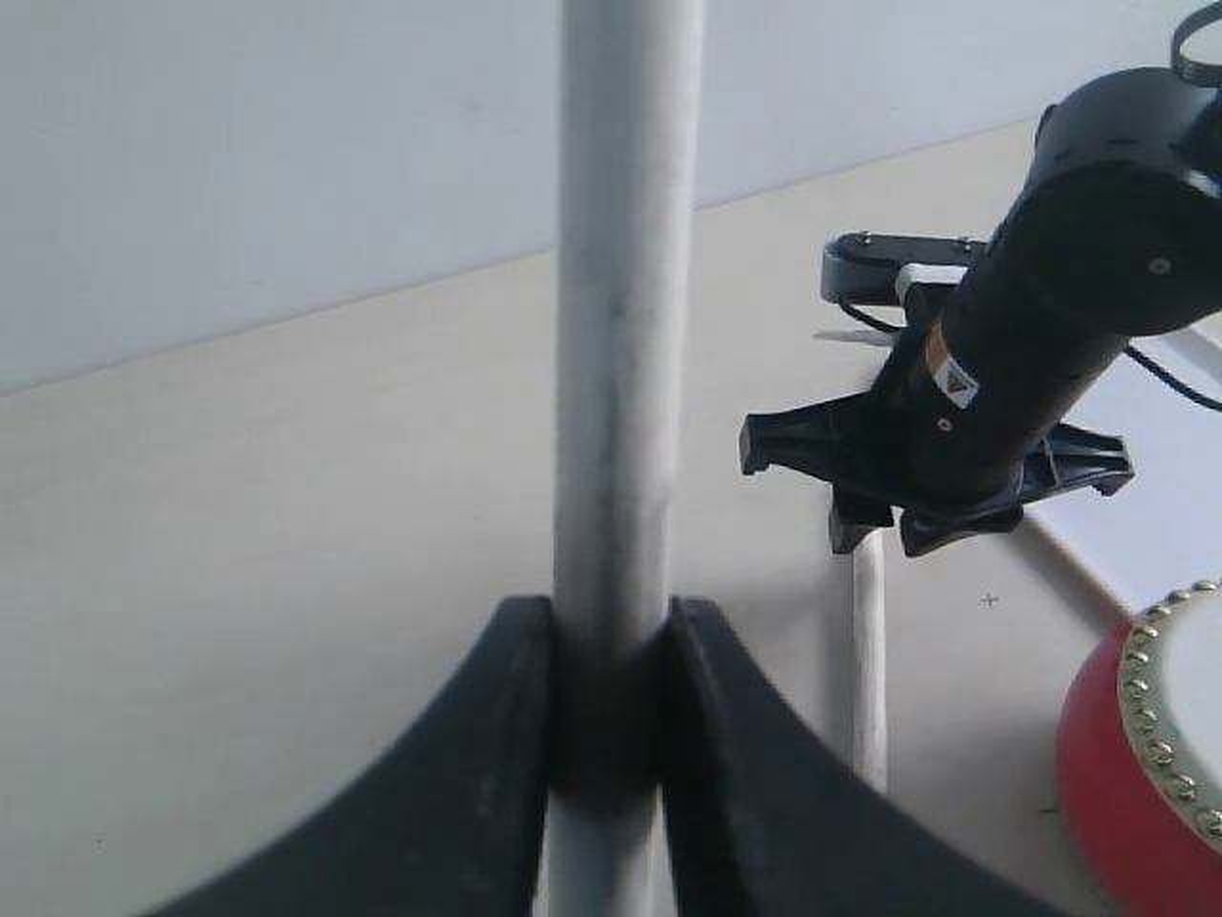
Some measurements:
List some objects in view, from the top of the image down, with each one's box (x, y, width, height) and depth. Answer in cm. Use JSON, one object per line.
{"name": "white stick", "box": [548, 0, 155, 917], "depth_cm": 8.7}
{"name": "white tray", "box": [1029, 329, 193, 282], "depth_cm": 50.2}
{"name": "white stick", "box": [852, 531, 36, 262], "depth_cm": 42.9}
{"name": "red round container", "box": [1058, 583, 164, 334], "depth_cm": 33.0}

